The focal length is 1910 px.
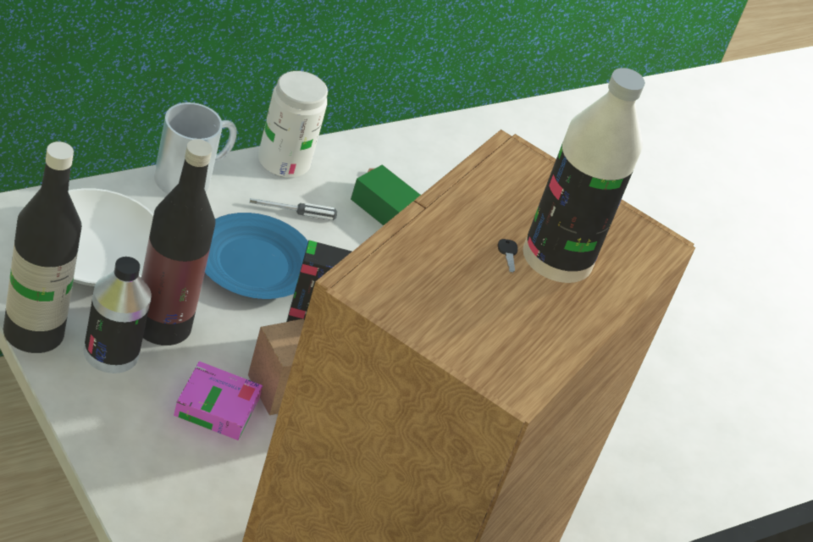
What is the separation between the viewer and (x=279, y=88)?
2.62 meters

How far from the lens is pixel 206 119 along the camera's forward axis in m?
2.62

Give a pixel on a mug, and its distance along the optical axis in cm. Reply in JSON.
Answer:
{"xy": [185, 129], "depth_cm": 263.9}

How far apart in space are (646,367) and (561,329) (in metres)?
0.87

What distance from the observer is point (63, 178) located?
7.210ft

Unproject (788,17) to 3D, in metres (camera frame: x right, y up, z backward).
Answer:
(0.951, 0.631, -4.747)

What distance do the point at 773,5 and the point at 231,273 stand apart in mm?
2599

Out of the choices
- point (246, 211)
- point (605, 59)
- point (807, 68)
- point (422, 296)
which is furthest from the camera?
point (605, 59)

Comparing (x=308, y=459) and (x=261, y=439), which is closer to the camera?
(x=308, y=459)

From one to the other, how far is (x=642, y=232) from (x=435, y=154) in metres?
0.98

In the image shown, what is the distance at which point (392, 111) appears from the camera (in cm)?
340.3

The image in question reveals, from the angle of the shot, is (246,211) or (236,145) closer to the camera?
(246,211)

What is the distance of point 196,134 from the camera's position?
2644 millimetres

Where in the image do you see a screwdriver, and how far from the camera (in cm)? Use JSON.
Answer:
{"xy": [302, 209], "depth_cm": 264.6}

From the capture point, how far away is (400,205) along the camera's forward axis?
266.1 centimetres

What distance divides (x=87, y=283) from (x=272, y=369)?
0.27 metres

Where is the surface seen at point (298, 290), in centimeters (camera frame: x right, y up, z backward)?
(-13.4, -2.5, -236.8)

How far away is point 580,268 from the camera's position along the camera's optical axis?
1.79 meters

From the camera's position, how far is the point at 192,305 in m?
2.39
